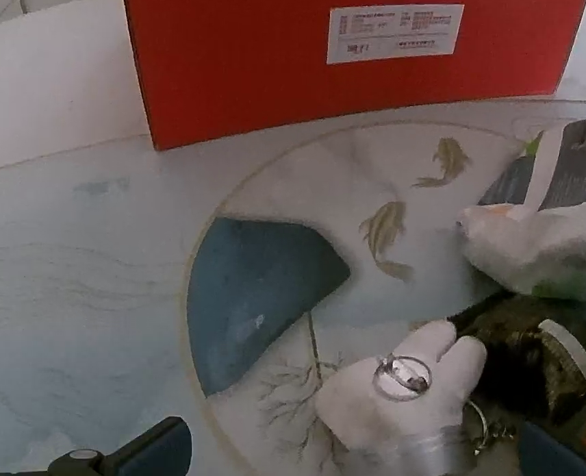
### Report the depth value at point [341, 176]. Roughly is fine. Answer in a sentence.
Seen from the camera, point [341, 176] lies at a depth of 27 centimeters.

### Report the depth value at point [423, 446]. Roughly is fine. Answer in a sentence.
Seen from the camera, point [423, 446] lies at a depth of 13 centimeters.

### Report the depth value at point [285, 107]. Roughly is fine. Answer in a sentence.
Seen from the camera, point [285, 107] lies at a depth of 29 centimeters.

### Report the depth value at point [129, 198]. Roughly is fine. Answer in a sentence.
Seen from the camera, point [129, 198] lies at a depth of 26 centimeters.

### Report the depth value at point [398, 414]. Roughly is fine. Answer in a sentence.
Seen from the camera, point [398, 414] lies at a depth of 14 centimeters.

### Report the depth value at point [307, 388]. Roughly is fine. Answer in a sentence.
Seen from the camera, point [307, 388] lies at a depth of 19 centimeters.

